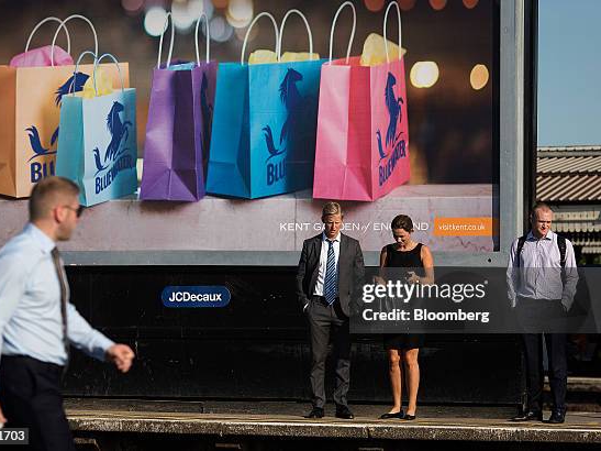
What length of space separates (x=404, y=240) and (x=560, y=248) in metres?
1.13

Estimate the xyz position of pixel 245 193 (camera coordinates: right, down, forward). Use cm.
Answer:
(-42, -25, 2050)

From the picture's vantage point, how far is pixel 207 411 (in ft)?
68.1

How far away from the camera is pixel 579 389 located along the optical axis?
22448mm

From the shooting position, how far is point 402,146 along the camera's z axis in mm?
20175

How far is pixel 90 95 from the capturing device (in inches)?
827

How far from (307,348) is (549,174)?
11077 millimetres

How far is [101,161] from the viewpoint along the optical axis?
20931 mm

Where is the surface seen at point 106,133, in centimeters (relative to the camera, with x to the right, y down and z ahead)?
(-152, -72, 2096)

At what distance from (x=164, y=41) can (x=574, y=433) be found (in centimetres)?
483

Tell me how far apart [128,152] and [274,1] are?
5.41ft

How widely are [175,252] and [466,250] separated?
2312 mm

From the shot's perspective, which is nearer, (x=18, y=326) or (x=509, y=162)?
(x=18, y=326)

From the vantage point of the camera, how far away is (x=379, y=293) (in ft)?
66.7

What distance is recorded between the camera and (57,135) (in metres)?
21.1

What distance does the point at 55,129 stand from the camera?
21070 millimetres

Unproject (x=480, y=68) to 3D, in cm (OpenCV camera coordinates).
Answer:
(135, -117, 2010)

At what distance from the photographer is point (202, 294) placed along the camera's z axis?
68.6 ft

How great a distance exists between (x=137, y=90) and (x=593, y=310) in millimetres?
4378

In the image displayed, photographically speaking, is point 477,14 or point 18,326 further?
point 477,14

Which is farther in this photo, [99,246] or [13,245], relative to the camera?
[99,246]
